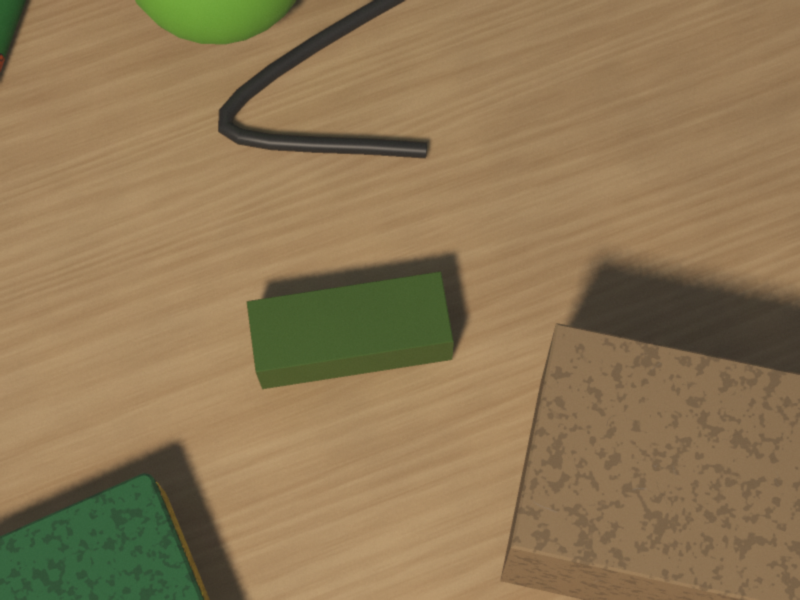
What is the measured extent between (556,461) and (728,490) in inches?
1.98

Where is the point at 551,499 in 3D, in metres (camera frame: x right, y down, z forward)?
(0.044, 0.058, 0.424)

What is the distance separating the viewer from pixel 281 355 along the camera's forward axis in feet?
1.596

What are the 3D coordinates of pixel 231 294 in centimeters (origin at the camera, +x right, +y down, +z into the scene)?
(-5.9, -0.2, 51.7)

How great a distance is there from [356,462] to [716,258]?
14.6 cm

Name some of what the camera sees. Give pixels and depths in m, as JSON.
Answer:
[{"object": "block", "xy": [350, 330], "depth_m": 0.489}]

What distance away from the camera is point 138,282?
0.519 meters

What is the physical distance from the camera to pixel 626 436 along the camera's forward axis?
43.0 centimetres

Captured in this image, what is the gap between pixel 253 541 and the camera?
48.8 centimetres

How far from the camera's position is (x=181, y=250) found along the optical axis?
20.58 inches

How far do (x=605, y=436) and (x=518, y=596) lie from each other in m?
0.079

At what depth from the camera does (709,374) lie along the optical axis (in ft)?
1.430

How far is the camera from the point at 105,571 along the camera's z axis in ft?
1.503

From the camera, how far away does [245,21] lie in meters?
0.513

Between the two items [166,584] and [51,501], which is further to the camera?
[51,501]

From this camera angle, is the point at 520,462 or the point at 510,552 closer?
the point at 510,552

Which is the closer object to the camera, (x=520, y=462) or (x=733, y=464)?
(x=733, y=464)

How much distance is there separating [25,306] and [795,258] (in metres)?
0.272
